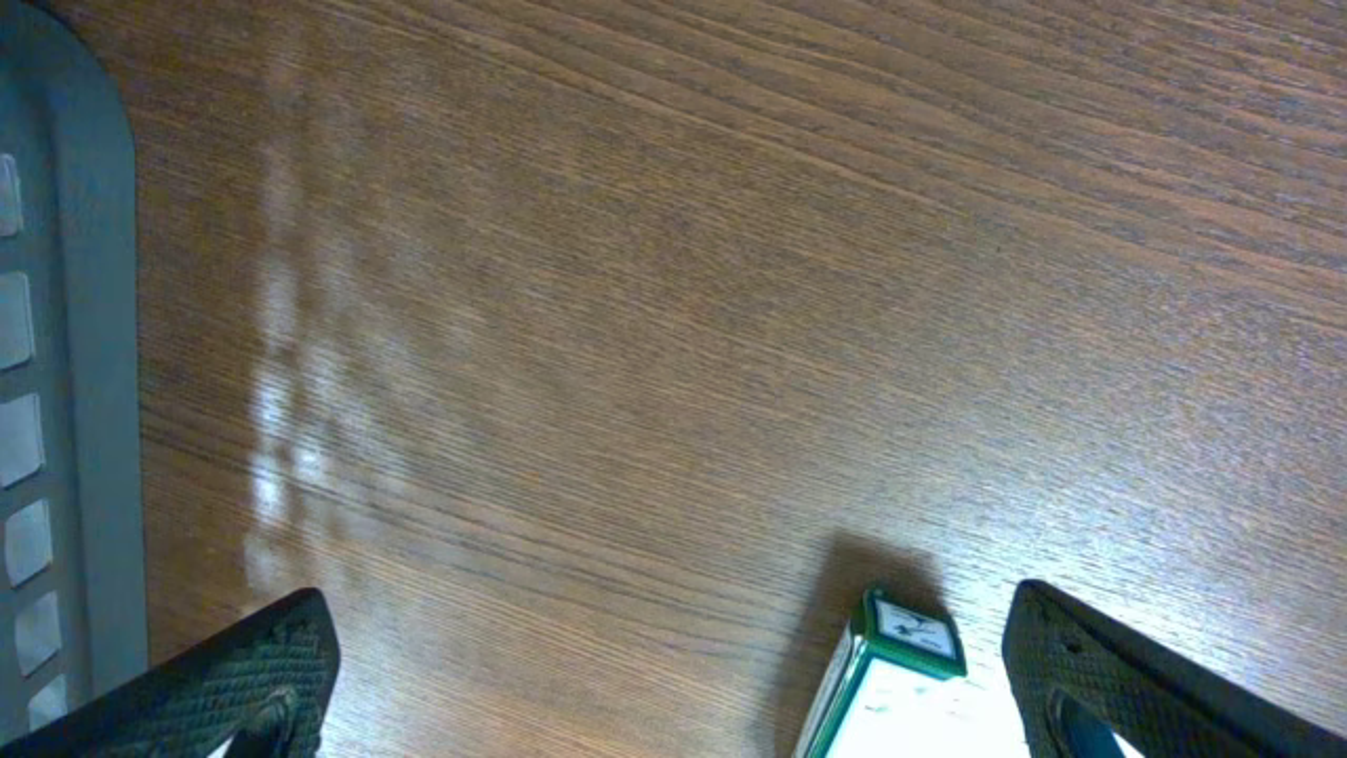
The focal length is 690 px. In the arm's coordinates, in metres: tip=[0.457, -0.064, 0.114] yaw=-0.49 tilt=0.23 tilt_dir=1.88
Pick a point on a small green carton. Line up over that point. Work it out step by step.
Small green carton: pixel (899, 651)
Spot straight below the gripper: (736, 377)
Gap right in the picture: about 0.053 m
Gap up in the picture: about -0.075 m
Picture right, in the arm's axes = (cos(yaw), sin(yaw)) = (cos(-0.49), sin(-0.49)) = (0.882, -0.471)
Picture up, in the arm's axes = (-sin(yaw), cos(yaw)) = (0.471, 0.882)
Move = gap right * picture right + gap up * picture up = 0.053 * (0.882, -0.471) + (-0.075) * (0.471, 0.882) = (0.011, -0.091) m
Target = tip + move = (0.457, -0.064) + (0.011, -0.091) = (0.468, -0.155) m
Distance to move = sqrt(0.011^2 + (-0.091)^2) = 0.092 m
Lined up already (within 0.02 m)? 0.092 >= 0.02, so no
